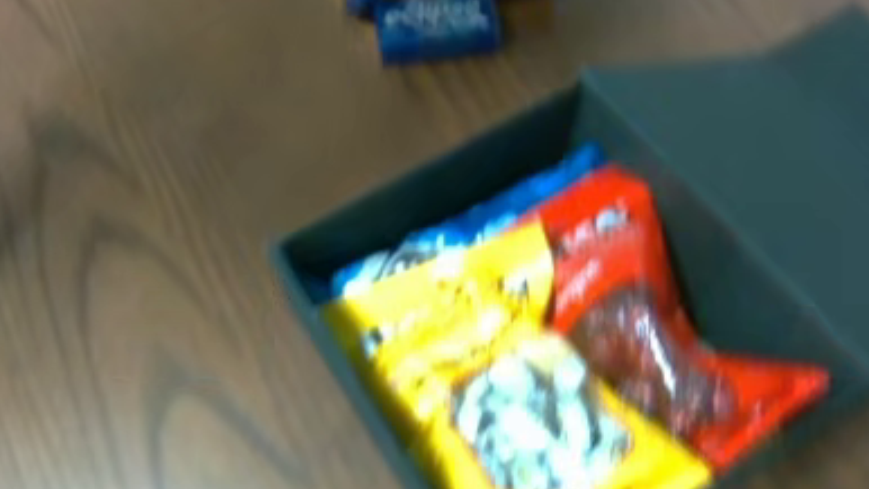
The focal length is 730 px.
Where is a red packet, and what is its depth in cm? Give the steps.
Position in the image: (721, 395)
Opposite edges: (547, 203), (769, 433)
Size in the image = √((769 - 547)² + (433 - 203)²) = 320 px
Actual size ≈ 14.6 cm
Depth = focal length · actual size / size in the image = 730 · 14.6 / 320 = 33.3 cm
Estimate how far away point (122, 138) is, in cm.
47.4
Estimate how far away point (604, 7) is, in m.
0.49
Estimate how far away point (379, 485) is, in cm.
36.9
